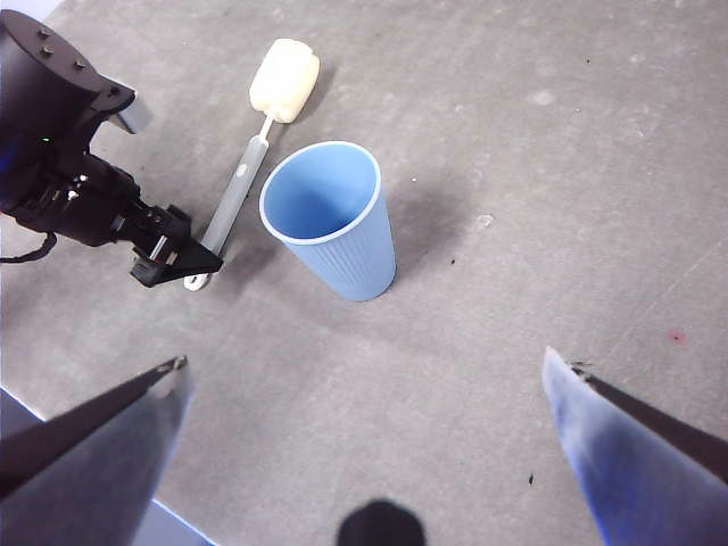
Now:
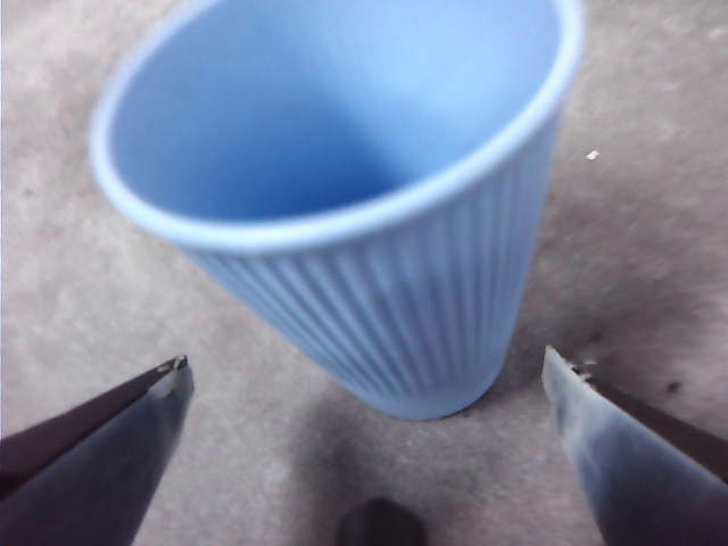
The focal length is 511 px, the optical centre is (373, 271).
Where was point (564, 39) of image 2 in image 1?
[376, 178]
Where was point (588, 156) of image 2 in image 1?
[413, 179]
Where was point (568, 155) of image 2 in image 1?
[405, 181]
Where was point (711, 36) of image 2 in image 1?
[456, 110]
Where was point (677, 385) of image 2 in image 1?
[454, 260]
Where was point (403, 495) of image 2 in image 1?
[370, 322]
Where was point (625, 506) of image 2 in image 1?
on the gripper
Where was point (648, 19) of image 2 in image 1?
[429, 104]
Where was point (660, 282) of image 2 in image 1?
[445, 226]
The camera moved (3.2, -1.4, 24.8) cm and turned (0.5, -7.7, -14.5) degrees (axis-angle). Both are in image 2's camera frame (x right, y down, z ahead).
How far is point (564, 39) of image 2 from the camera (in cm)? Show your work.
In image 1: (376, 178)
Lens distortion: small
Corrected for the turn = (376, 178) rotated by (-0.5, 7.7, 14.5) degrees = (467, 194)
Shift in y = 194 - 39 = 155 px
Pixels from centre = 194 - 271 = -77 px
Depth = (focal length * move down - pixels from centre * move ahead) / shift = (511 * (-1.4) - (-77) * 24.8) / 155 = (-715.4 - (-1909.6)) / 155 = 1194.2 / 155 = 7.7 cm
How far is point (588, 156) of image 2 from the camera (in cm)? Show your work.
In image 1: (413, 179)
Lens distortion: small
Corrected for the turn = (413, 179) rotated by (-0.5, 7.7, 14.5) degrees = (504, 204)
Shift in x = 504 - 588 = -84 px
Pixels from centre = 504 - 373 = 131 px
Depth = (focal length * move right - pixels from centre * move ahead) / shift = (511 * 3.2 - 131 * 24.8) / (-84) = (1635.2 - 3248.8) / (-84) = -1613.6 / (-84) = 19.2 cm
